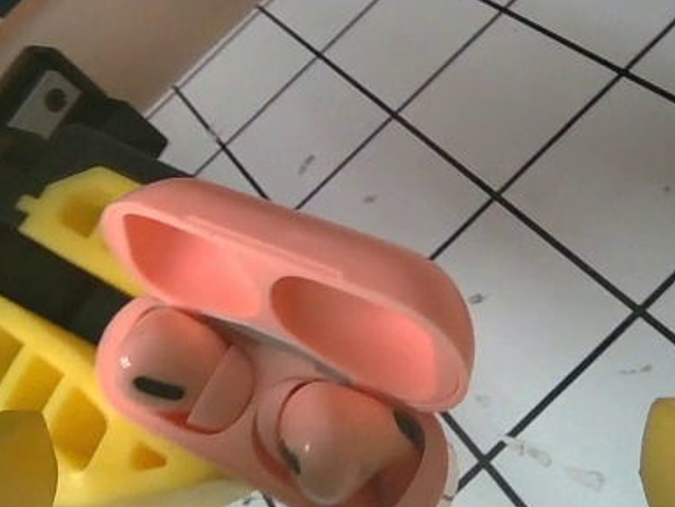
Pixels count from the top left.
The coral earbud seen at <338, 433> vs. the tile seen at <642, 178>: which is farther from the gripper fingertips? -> tile
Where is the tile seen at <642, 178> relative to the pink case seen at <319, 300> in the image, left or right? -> right
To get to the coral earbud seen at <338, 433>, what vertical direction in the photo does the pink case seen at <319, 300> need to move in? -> down
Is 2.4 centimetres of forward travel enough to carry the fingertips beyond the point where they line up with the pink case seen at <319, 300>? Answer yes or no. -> yes
